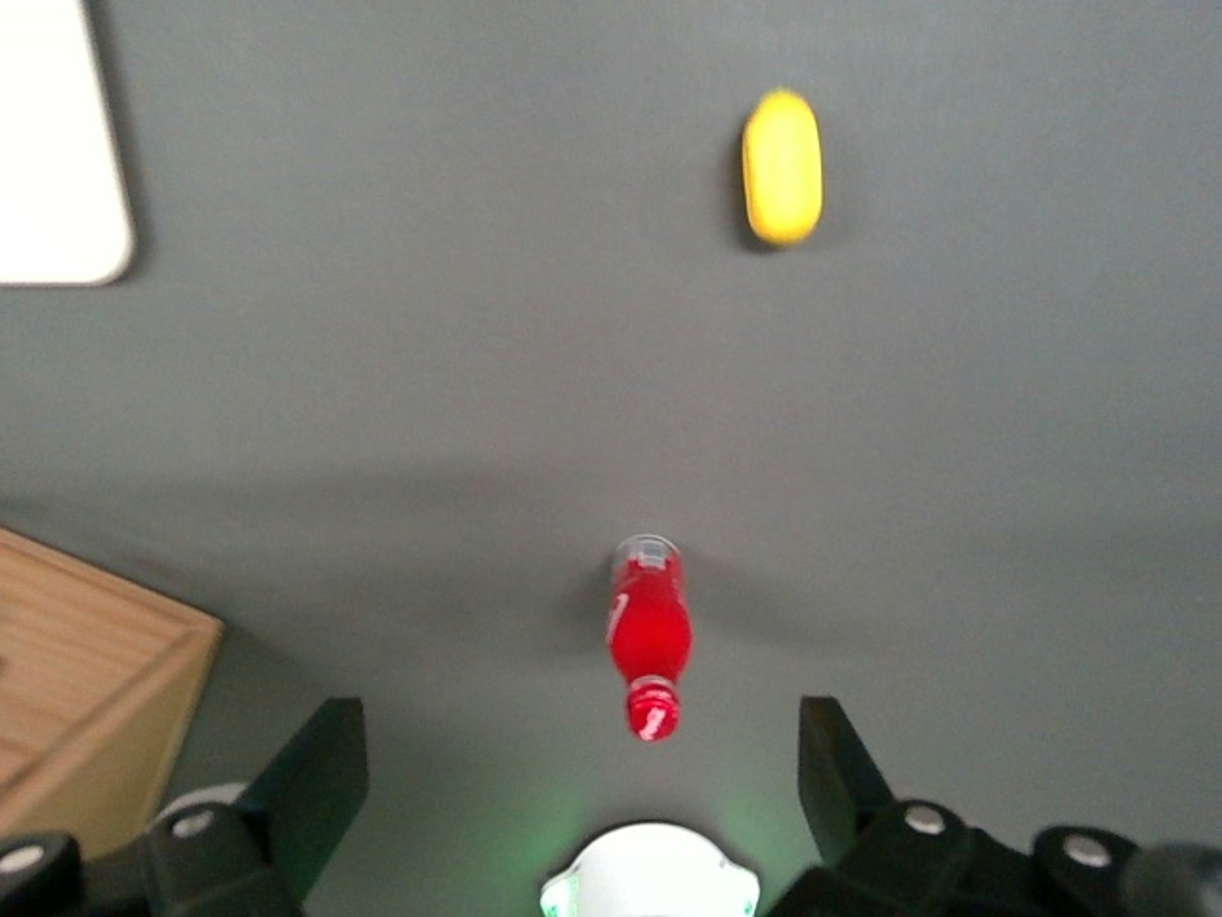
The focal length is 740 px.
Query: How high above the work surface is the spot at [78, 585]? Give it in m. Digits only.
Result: 0.028
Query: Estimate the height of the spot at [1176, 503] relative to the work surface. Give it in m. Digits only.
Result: 0.000
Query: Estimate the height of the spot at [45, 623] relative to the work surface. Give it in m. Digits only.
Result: 0.072
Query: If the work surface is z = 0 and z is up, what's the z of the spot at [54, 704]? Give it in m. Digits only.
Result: 0.125
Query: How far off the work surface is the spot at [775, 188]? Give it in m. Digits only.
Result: 0.042
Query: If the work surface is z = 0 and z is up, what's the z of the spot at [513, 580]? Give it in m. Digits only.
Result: 0.000
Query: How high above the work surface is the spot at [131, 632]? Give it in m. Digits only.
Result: 0.052
